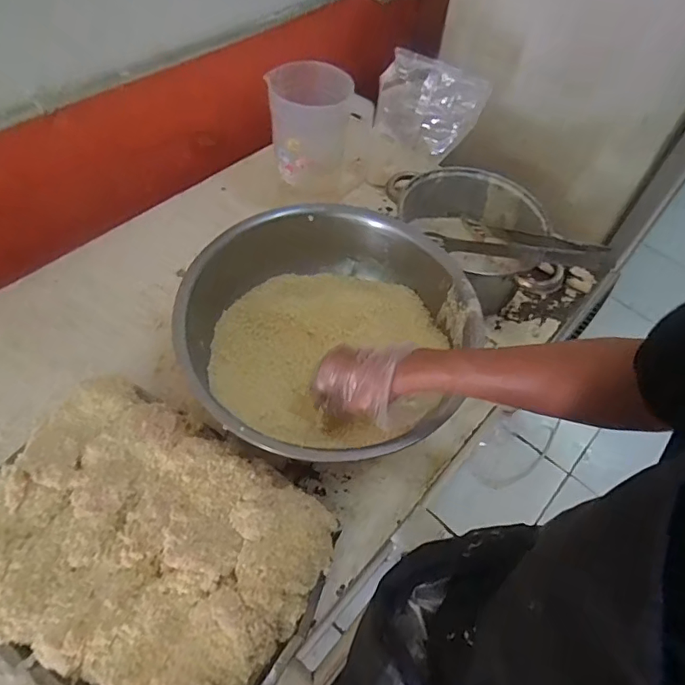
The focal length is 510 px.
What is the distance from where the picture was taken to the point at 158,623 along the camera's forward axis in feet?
1.649

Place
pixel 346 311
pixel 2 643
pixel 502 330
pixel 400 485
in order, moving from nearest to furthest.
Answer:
1. pixel 2 643
2. pixel 400 485
3. pixel 346 311
4. pixel 502 330

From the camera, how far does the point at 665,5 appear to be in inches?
34.73

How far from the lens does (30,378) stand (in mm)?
695

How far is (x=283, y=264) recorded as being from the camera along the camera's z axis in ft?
2.502

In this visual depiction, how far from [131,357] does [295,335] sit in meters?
0.241

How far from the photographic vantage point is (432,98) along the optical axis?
2.719 ft

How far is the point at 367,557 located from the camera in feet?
1.968

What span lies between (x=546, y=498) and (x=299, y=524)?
1.164 metres

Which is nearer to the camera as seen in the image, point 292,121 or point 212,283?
point 212,283

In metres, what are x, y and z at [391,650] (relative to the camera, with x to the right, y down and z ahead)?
(0.038, 0.237, 0.390)

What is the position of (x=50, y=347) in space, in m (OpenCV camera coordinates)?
(-0.420, 0.007, 0.728)

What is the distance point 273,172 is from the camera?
0.967 meters

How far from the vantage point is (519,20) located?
1063mm

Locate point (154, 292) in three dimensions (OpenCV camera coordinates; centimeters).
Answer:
(-29.7, -7.8, 80.0)

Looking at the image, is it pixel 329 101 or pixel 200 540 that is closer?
pixel 200 540

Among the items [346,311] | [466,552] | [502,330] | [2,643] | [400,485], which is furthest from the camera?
[502,330]

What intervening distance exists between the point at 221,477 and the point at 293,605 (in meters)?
0.155

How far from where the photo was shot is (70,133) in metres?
0.873

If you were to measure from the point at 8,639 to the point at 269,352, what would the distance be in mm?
421

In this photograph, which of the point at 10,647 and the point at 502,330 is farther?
the point at 502,330

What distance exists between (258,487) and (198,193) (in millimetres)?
574
